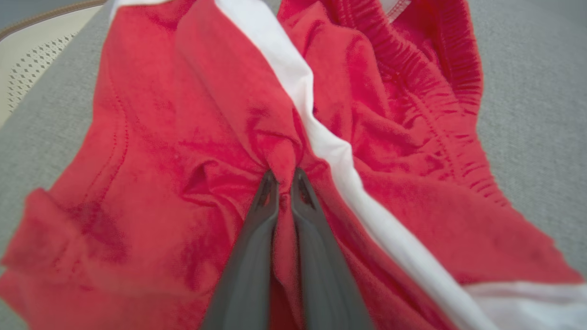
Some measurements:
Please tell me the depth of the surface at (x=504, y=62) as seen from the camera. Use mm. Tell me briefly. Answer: Roughly 140mm from the viewpoint.
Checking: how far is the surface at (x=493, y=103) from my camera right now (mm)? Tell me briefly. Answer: Close to 128mm.
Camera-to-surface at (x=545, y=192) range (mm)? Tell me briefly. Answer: Close to 115mm.
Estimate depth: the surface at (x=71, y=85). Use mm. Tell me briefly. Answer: 125mm from the camera.
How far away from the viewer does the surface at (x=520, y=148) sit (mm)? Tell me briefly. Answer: About 121mm from the camera.
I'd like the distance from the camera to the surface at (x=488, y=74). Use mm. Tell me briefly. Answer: About 135mm.
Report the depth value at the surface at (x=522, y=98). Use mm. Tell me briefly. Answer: Estimated at 132mm.
